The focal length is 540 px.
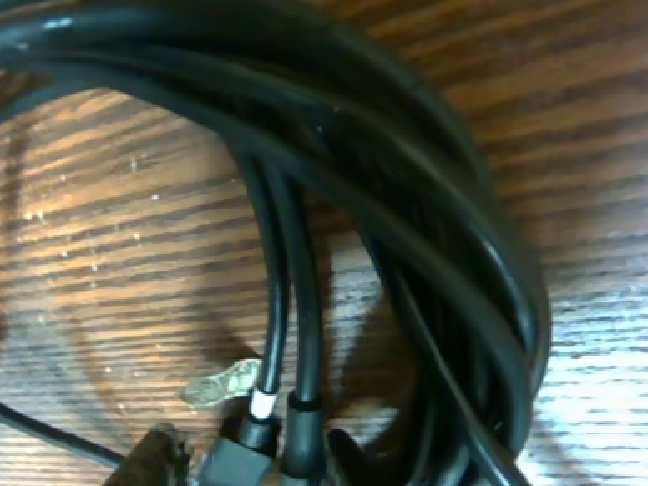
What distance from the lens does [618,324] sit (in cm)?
8.4

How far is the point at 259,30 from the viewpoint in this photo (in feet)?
0.212

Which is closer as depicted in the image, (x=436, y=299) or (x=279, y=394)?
(x=436, y=299)

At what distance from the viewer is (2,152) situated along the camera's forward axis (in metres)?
0.094

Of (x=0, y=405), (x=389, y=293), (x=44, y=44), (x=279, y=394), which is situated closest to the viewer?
(x=44, y=44)

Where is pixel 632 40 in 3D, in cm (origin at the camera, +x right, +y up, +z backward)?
(3.6, 2.4, -6.8)

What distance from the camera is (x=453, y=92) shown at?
0.245 ft

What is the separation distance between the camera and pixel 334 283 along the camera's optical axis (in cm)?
9.1

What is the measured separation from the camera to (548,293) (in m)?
0.084

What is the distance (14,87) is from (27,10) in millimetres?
31

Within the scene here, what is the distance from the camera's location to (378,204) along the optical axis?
7.1 cm

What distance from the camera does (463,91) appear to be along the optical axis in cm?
7.4

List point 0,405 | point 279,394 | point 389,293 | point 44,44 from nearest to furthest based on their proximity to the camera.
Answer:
point 44,44, point 389,293, point 279,394, point 0,405

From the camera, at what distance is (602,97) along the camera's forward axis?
0.071 m

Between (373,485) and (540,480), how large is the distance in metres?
0.044

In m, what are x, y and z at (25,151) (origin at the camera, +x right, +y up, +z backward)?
(-0.054, 0.017, -0.093)

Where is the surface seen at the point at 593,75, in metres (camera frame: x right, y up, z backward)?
(0.033, 0.020, -0.070)

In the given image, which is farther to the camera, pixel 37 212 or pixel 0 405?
pixel 0 405

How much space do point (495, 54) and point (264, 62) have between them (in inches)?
1.15

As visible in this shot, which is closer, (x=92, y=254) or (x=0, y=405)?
(x=92, y=254)

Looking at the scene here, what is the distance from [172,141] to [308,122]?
28mm

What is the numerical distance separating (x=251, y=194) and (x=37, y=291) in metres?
0.057

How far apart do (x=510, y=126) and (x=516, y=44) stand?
1.0 centimetres
